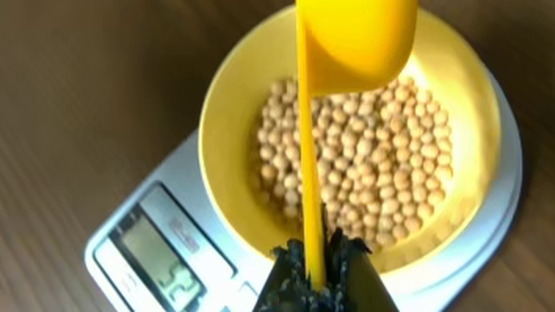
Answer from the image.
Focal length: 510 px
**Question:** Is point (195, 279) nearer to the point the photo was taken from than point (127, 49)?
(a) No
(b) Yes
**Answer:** (b)

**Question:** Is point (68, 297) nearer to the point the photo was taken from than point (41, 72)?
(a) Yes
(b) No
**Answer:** (a)

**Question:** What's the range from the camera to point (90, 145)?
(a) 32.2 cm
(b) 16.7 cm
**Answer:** (a)

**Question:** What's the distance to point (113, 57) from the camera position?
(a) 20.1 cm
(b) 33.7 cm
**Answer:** (b)

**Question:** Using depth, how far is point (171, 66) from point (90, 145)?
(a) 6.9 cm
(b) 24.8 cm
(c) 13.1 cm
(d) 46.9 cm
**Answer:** (a)

